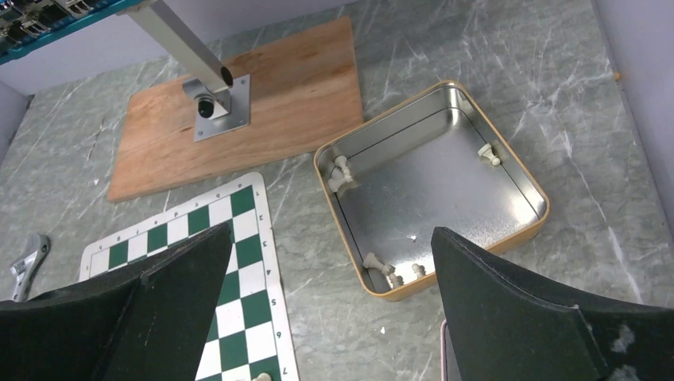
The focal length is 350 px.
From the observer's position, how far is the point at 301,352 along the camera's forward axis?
0.372 metres

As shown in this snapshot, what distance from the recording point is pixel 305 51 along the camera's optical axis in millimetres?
532

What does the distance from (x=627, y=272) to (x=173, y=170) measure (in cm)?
57.4

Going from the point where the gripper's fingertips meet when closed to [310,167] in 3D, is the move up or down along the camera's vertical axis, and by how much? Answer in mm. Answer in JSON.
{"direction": "up", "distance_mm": 47}

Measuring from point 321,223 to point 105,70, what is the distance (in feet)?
2.145

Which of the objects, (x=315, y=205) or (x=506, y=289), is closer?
(x=506, y=289)

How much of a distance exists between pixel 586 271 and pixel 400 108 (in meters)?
0.245

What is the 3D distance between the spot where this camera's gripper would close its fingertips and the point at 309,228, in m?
0.281

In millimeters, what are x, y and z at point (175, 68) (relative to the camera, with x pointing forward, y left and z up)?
(650, 319, 228)

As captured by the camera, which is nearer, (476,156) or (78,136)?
(476,156)

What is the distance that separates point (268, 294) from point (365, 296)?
0.119 m

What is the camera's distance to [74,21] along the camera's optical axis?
0.775 ft

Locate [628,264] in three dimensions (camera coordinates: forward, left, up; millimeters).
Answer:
(305, -255, -68)

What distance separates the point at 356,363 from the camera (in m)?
0.350

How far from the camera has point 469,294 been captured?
10.3cm

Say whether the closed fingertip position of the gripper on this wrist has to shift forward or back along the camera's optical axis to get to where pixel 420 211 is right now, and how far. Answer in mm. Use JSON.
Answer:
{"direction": "forward", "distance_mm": 234}

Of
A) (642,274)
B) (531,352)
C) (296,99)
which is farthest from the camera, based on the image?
(296,99)

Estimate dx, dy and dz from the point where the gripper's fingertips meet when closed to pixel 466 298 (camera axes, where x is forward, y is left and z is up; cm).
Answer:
(-4.4, -4.4, -1.5)

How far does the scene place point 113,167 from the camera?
60.5 centimetres

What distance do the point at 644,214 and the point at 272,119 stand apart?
443 millimetres

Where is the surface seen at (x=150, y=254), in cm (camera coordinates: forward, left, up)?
(49.7, 27.9, -9.5)

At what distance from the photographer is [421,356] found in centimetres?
33.3

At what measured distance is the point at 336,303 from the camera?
1.247 ft

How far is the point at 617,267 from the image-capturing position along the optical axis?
1.009ft

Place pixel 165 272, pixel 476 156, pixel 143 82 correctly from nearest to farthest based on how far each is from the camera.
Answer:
pixel 165 272, pixel 476 156, pixel 143 82

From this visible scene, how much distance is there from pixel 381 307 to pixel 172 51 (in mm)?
388
